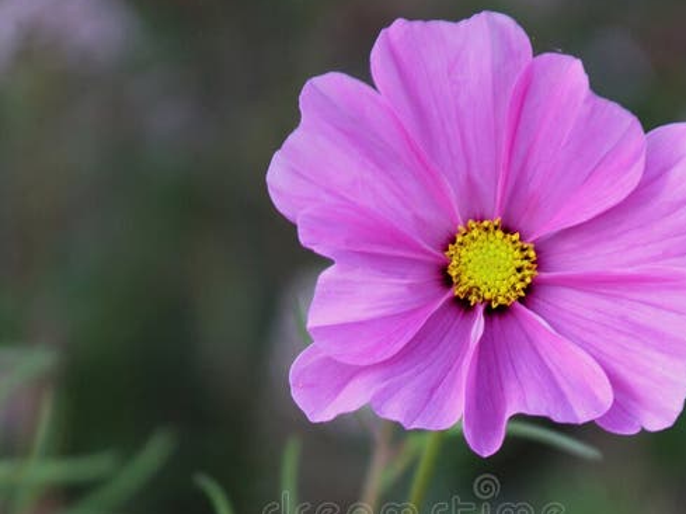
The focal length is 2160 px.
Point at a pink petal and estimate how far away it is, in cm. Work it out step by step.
Pixel: (453, 96)
Edge pixels: (436, 20), (484, 216)
Apparent size = sqrt((484 - 436)^2 + (216 - 20)^2) = 202 px
Actual size ≈ 2.9 cm
Distance = focal length * actual size / apparent size = 2160 * 2.9 / 202 = 31.0 cm
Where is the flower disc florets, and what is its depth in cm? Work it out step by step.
Pixel: (490, 264)
Edge pixels: (452, 243), (528, 284)
Apparent size = sqrt((528 - 452)^2 + (284 - 243)^2) = 86 px
Actual size ≈ 1.3 cm
Distance = focal length * actual size / apparent size = 2160 * 1.3 / 86 = 32.7 cm
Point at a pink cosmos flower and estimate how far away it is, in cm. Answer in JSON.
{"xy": [500, 239], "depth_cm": 32.4}
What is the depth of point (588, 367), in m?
0.309
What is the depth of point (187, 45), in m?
1.038
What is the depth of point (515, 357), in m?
0.319
